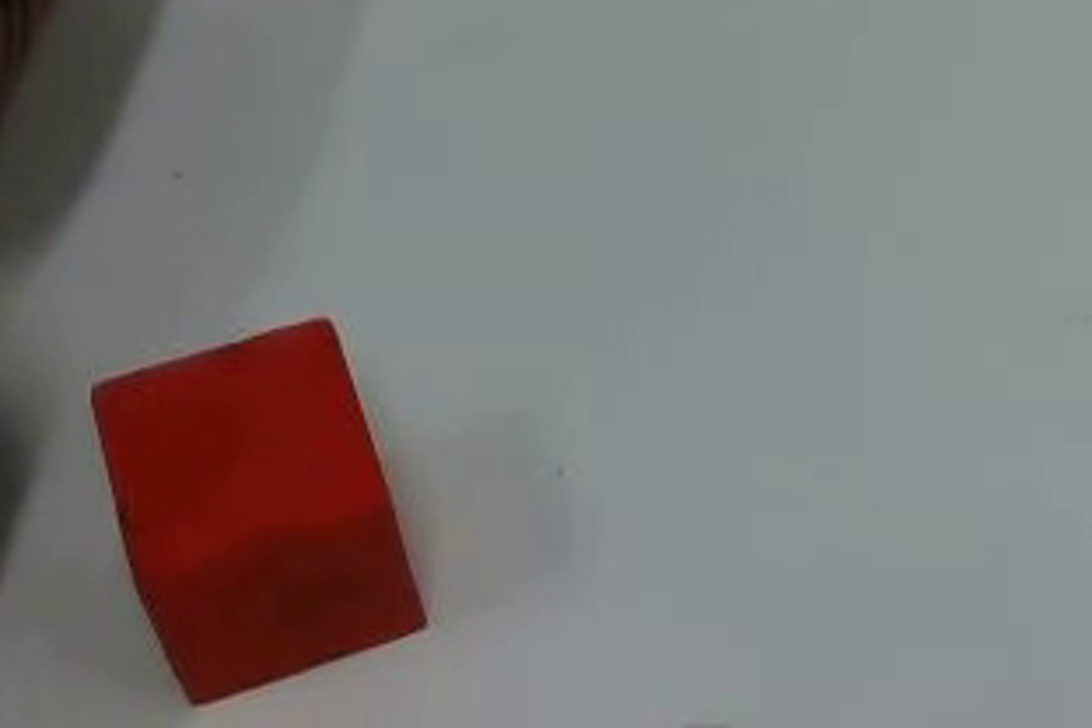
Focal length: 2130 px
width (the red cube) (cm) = 4.8
